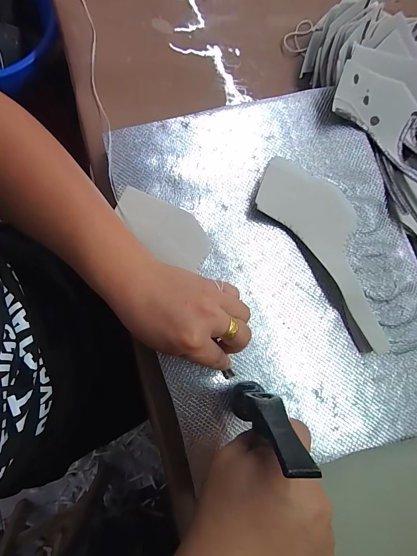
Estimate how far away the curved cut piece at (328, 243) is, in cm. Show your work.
Opposite edges: (258, 186), (389, 349)
Real size ≈ 22.7 cm
Size in the image = √((389 - 258)² + (349 - 186)²) = 209 px
Focal length ≈ 280 px
Distance = focal length × real size / size in the image = 280 × 22.7 / 209 = 30.4 cm
